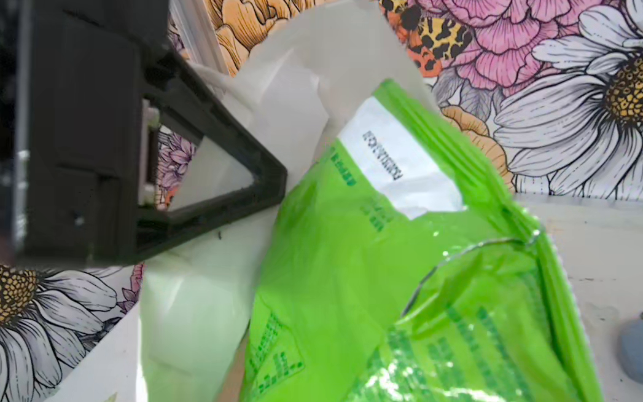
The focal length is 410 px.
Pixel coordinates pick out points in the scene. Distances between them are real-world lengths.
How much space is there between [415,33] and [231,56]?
334 millimetres

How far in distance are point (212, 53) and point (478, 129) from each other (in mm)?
458

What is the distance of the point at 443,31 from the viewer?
0.566 meters

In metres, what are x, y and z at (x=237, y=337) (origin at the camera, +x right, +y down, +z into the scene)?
(-0.035, 0.053, 0.163)

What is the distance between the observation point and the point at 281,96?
18.0 centimetres

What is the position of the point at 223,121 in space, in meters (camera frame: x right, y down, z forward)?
(-0.035, -0.025, 0.153)

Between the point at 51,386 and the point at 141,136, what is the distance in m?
0.635

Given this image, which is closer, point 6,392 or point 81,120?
point 81,120

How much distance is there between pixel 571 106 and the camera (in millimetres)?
532

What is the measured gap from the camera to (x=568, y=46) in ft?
1.657

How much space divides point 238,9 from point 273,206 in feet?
1.993

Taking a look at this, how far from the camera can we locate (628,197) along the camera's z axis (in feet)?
1.813

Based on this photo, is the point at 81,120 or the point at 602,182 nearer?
the point at 81,120

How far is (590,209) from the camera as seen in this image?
0.528m

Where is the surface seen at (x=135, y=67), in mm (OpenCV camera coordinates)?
(-40, -26, 94)

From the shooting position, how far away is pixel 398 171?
145 mm

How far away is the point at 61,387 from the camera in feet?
1.706

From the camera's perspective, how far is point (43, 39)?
3.22 inches

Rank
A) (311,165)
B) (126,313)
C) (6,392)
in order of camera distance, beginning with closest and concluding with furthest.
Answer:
1. (311,165)
2. (6,392)
3. (126,313)

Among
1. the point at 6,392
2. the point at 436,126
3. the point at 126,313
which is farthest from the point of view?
the point at 126,313

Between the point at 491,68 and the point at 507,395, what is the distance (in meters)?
0.541

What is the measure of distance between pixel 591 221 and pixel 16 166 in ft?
1.918

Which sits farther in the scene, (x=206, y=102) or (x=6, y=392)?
(x=6, y=392)
